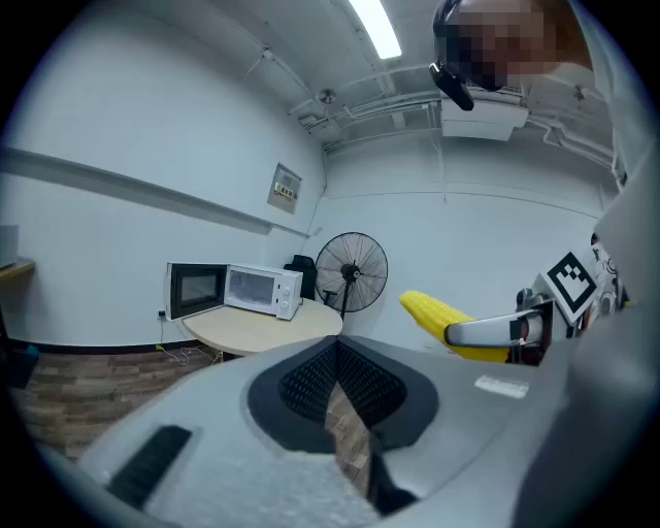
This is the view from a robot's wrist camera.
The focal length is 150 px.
Tell me the distance from the viewpoint to the spot at pixel (211,331).
Answer:
0.51 m
Tell me the distance from the viewpoint to the round wooden table at (258,325).
Answer:
0.69 m
Tell me the distance from the viewpoint to the corn at (433,312).
Answer:
0.16 m
Tell me the distance from the viewpoint to the microwave at (253,289).
Answer:
1.07 m
Tell me the distance from the viewpoint to the standing fan at (351,270).
Answer:
1.53 m
Tell me the distance from the viewpoint to the spot at pixel (304,227).
Answer:
2.28 m
distance from camera to the spot at pixel (461,284)?
Answer:
1.38 m
